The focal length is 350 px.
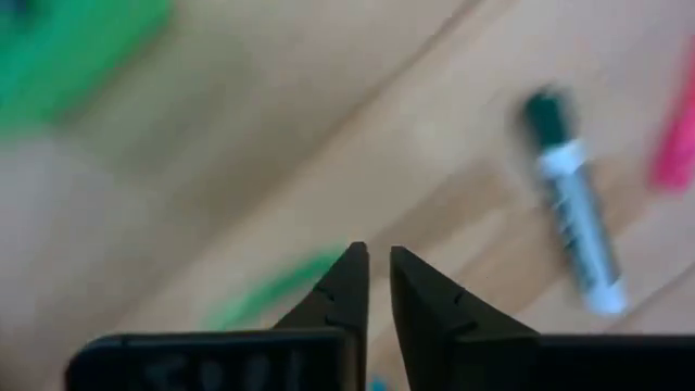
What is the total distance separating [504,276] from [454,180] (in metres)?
0.061

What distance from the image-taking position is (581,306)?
0.197 m

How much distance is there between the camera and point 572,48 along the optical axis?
0.170 metres

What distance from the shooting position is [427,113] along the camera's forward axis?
0.563ft

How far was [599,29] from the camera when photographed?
0.169 meters

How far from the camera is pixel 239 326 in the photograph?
0.186m

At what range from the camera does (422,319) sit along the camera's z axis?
0.073 meters

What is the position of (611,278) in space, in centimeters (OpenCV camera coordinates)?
(13.2, 4.0, 17.6)

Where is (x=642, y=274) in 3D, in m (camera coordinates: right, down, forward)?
(0.164, 0.042, 0.195)

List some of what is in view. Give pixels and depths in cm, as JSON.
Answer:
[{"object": "thin green marker", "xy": [272, 288], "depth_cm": 18.4}]

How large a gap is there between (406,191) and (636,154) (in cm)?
12.3

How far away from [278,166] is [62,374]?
0.162m

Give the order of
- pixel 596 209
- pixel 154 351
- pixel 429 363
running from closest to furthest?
1. pixel 154 351
2. pixel 429 363
3. pixel 596 209

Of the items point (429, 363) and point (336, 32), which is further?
point (336, 32)

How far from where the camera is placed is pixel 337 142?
17.2cm

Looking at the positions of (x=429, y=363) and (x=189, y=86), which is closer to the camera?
(x=429, y=363)

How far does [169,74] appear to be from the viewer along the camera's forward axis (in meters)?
0.161

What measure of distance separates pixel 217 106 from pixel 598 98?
188mm
